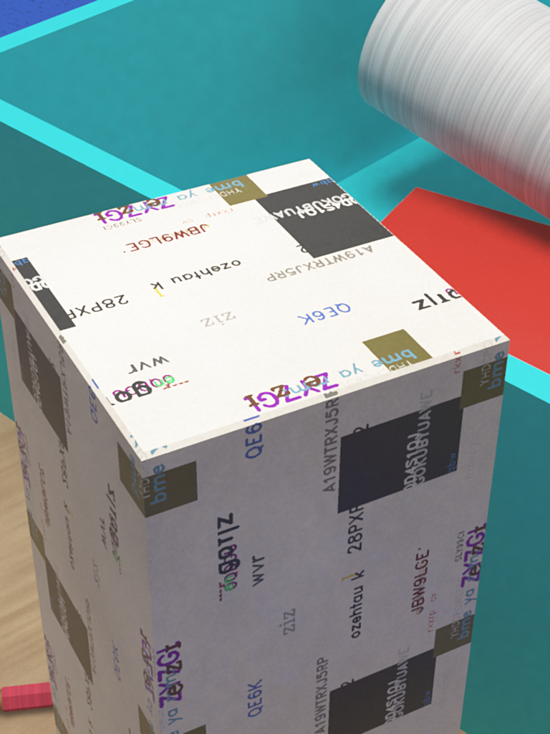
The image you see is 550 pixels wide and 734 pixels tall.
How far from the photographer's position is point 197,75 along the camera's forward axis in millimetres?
525

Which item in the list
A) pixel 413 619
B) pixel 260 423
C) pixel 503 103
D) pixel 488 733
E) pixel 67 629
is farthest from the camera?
pixel 503 103

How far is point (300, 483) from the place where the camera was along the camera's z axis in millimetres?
230

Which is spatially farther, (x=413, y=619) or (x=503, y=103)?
(x=503, y=103)

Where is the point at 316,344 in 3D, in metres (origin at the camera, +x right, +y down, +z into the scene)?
(0.007, -0.004, 0.232)

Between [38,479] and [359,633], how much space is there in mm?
69

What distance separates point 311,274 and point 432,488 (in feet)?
0.14

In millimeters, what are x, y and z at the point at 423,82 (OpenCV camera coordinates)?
(55, -106, 536)

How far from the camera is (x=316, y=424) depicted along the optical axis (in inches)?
8.82

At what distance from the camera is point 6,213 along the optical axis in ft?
1.43

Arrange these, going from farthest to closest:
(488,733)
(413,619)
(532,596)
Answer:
(488,733), (532,596), (413,619)

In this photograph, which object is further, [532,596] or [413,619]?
[532,596]

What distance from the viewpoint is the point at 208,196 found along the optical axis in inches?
10.60

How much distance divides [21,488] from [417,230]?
0.608 ft

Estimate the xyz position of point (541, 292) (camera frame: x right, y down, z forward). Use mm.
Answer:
(96, -27, 518)

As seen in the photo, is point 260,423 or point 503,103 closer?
point 260,423

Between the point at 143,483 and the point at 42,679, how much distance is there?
20.9 centimetres

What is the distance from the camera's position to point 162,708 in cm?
24.4

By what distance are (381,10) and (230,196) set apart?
0.29 metres

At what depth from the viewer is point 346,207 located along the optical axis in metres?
0.27

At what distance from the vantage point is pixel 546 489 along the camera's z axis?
1.068 feet

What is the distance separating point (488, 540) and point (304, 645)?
0.10 meters

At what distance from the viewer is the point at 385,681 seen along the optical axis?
0.27 metres
